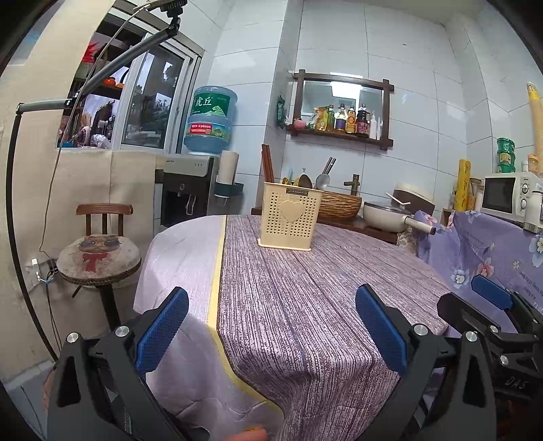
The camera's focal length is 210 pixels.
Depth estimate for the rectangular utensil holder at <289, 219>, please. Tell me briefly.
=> 48.5 cm, roughly.
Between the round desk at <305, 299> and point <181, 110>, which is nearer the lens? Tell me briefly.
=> The round desk at <305, 299>.
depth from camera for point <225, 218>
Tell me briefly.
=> Roughly 73.2 cm from the viewpoint.
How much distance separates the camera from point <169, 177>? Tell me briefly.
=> It's roughly 99.8 cm from the lens.
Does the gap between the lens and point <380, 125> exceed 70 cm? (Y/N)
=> Y
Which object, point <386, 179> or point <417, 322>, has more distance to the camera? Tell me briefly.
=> Point <386, 179> is deeper.
